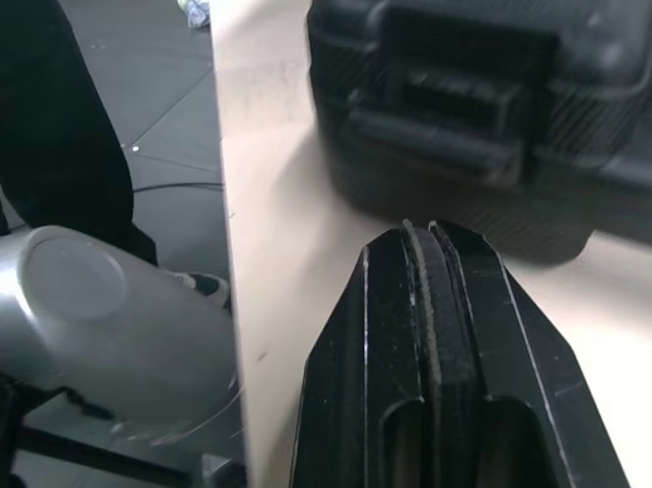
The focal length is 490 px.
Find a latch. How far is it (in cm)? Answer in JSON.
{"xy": [447, 119], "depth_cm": 9.9}
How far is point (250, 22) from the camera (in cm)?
22.4
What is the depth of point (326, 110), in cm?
11.5
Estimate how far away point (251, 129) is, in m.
0.165
